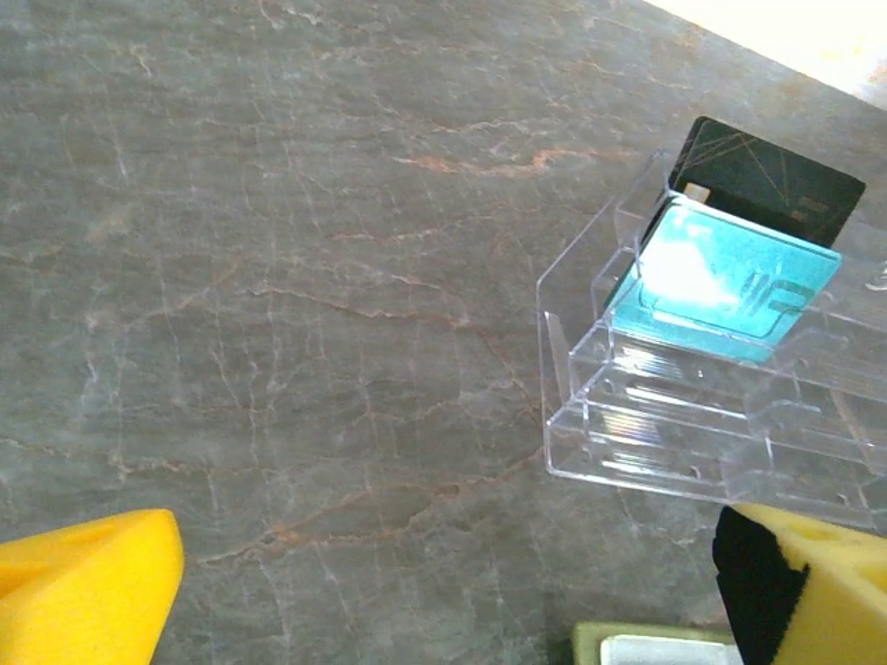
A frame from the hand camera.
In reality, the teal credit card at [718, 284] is 5.8 cm wide.
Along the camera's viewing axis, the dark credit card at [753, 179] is 21.8 cm out.
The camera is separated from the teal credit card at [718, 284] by 22.2 cm.
